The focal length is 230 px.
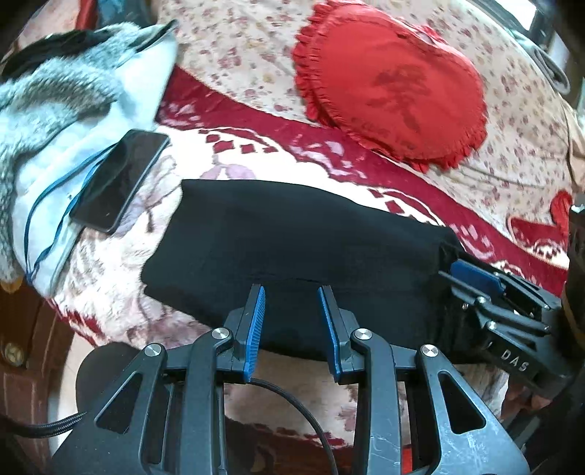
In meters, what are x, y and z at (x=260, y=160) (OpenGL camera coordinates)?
(-0.034, 0.094, -0.256)

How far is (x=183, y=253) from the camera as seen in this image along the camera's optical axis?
159 millimetres

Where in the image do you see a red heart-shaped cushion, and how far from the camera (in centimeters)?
[391, 84], 29.5 centimeters

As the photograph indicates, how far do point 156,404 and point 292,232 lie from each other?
0.15 meters

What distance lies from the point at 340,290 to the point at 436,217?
0.21 m

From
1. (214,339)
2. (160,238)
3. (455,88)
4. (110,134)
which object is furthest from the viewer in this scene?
(455,88)

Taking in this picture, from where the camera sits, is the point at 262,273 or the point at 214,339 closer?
the point at 214,339

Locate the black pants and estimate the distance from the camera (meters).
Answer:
(300, 240), 0.180 meters

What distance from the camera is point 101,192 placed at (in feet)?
0.61

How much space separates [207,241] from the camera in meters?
0.17

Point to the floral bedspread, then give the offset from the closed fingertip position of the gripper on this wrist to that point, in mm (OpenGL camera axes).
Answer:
[234,61], offset (-131, 456, -270)

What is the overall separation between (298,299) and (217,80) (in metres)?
0.50

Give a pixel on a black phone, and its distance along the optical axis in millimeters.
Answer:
(121,182), 200 millimeters

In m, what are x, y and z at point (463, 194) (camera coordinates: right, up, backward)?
(0.442, 0.113, -0.437)

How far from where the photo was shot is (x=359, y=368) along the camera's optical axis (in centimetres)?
6.6

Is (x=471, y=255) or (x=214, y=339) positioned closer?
(x=214, y=339)

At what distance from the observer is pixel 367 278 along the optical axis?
178 mm

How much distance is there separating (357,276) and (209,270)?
0.12m

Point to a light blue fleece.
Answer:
(73,95)

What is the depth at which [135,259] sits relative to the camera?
0.559 ft

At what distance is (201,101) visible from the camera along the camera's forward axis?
0.33 m

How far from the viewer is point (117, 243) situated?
174 mm
